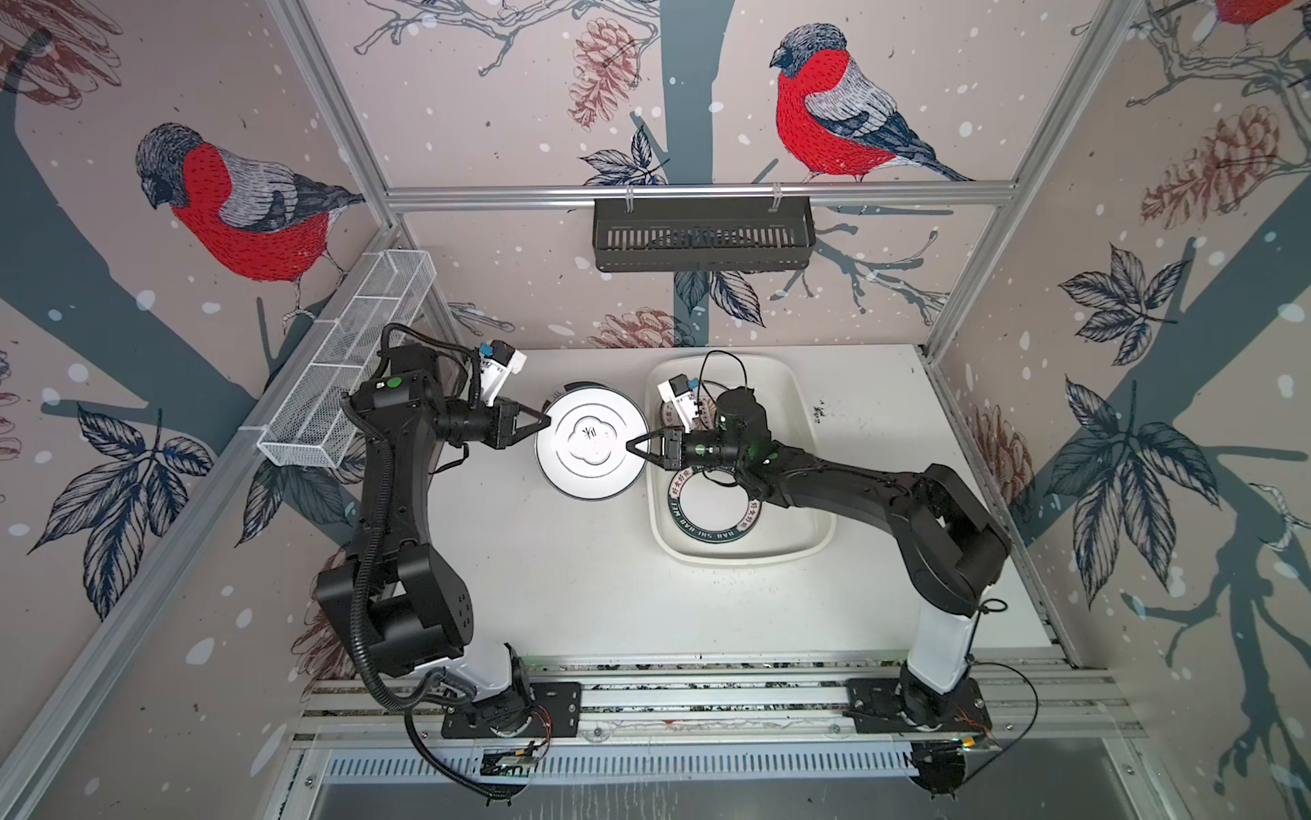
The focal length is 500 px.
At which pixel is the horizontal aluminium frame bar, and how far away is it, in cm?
(400, 197), 94.1 cm
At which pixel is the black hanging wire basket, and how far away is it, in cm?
(629, 238), 95.5 cm
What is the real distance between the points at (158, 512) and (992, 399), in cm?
136.7
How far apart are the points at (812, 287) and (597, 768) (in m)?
0.999
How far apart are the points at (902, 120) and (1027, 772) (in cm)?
103.5
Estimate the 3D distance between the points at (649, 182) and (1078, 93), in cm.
72.0
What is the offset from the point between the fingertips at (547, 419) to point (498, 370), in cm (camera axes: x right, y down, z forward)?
-5.3, -7.4, -6.8
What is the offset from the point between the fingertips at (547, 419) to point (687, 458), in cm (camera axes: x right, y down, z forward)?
21.6, 5.9, -1.3
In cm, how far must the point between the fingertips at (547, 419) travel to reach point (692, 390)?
22.9
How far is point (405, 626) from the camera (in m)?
0.449
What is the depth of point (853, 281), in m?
1.133
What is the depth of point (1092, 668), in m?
0.810
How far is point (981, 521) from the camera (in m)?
0.516
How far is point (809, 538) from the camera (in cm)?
92.1
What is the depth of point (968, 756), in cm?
70.7
